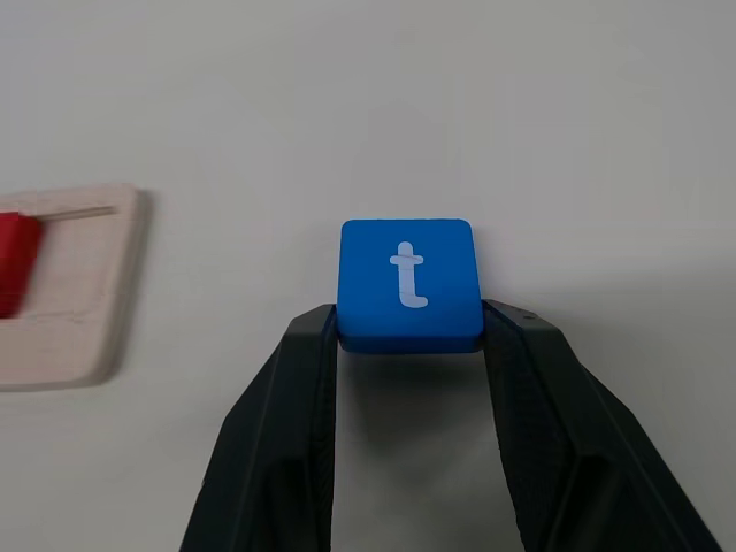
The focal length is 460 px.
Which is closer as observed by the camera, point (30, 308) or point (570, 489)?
point (570, 489)

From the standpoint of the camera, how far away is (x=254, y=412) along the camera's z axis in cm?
6.6

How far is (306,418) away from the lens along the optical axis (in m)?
0.063

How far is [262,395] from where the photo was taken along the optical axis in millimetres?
68

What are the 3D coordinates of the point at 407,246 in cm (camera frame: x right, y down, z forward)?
(1.0, -0.7, 10.4)

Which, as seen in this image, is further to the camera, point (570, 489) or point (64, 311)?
point (64, 311)

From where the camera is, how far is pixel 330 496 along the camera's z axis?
73 mm

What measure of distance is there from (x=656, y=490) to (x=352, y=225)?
7.5cm

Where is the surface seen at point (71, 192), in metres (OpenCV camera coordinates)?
(-0.094, -0.027, 0.145)

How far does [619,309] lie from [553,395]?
0.189 ft

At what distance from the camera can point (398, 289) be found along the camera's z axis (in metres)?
0.098

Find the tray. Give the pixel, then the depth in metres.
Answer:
[70,289], 0.129 metres

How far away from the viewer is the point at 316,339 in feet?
0.251

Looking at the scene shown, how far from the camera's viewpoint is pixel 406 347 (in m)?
0.095

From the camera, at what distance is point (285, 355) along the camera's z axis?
0.241ft

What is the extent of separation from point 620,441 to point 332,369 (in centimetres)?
4.5

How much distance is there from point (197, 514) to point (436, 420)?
0.060 metres

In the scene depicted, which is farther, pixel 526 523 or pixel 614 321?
pixel 614 321
